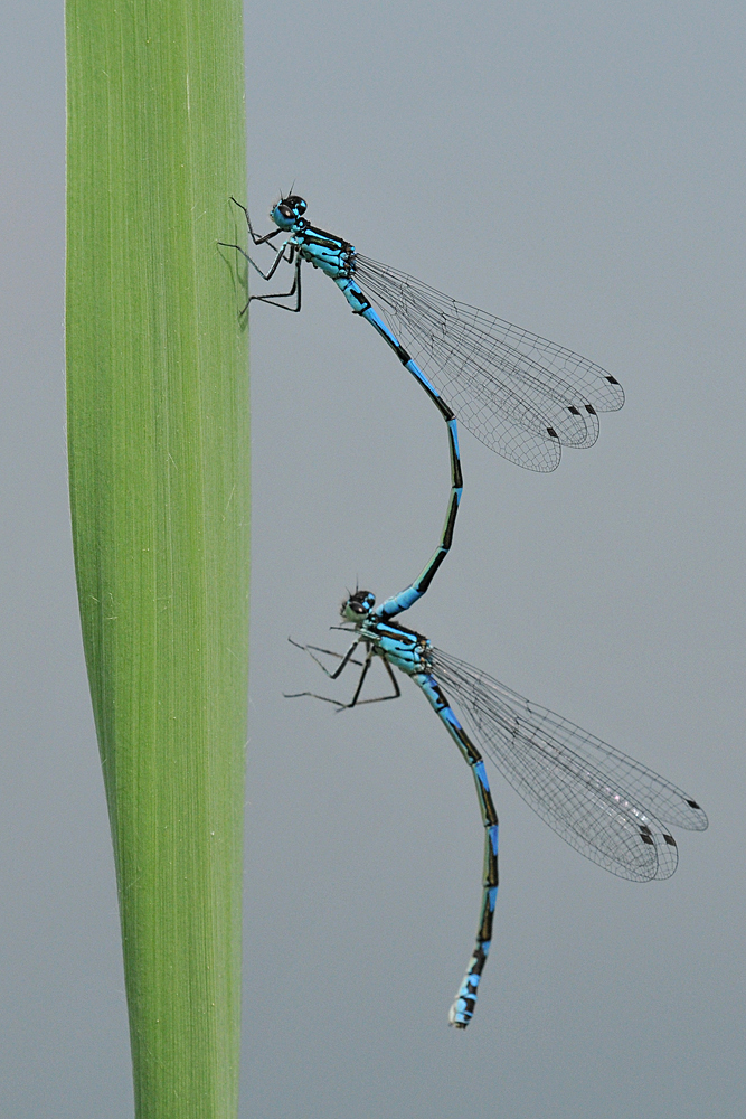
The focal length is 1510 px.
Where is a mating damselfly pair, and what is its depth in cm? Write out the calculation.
Location: (527, 434)
Edges: (303, 199), (600, 865)
Span in the image = √((600 - 303)² + (865 - 199)²) = 729 px
Real span ≈ 5.1 cm
Distance from the camera = focal length · real span / span in the image = 1510 · 5.1 / 729 = 10.6 cm
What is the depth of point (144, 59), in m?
0.065
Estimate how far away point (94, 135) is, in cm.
6.5
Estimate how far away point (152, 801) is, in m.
0.067
